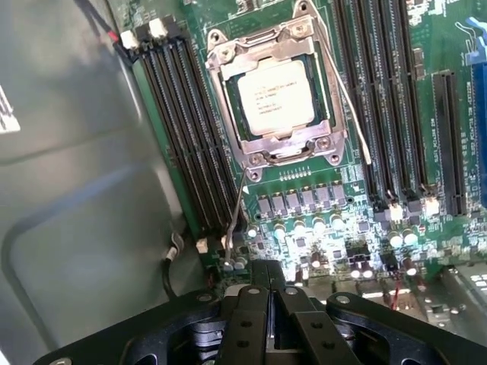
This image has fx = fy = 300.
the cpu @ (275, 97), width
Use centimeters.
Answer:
4
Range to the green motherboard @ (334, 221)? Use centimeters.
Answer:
21
